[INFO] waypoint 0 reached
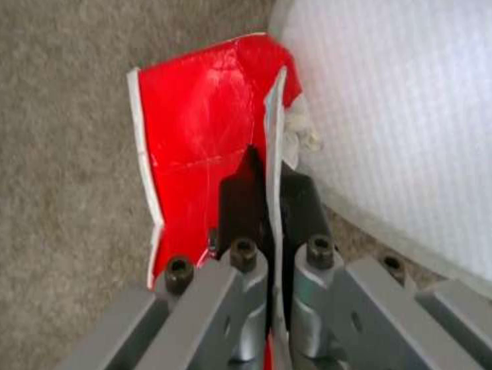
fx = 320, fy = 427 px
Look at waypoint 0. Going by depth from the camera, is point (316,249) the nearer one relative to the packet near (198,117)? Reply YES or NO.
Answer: YES
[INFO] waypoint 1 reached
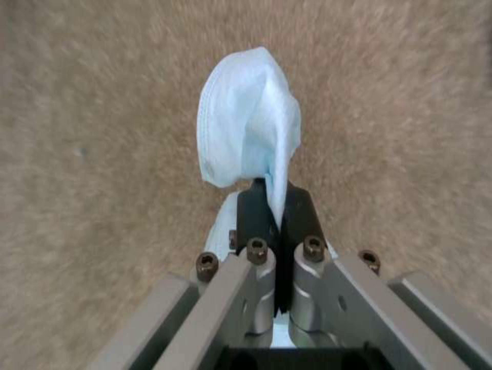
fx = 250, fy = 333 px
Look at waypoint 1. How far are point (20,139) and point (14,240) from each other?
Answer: roughly 5.9 centimetres
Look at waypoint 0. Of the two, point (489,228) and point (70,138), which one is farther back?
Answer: I think point (70,138).
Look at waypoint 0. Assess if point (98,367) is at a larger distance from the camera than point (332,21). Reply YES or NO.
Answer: NO
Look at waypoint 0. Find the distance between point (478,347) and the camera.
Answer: 6.7 centimetres or so.
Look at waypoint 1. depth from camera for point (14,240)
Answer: About 19.5 centimetres.
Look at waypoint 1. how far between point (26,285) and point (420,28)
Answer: Approximately 31.6 centimetres.
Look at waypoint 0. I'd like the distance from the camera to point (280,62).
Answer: Maybe 13.5 centimetres.
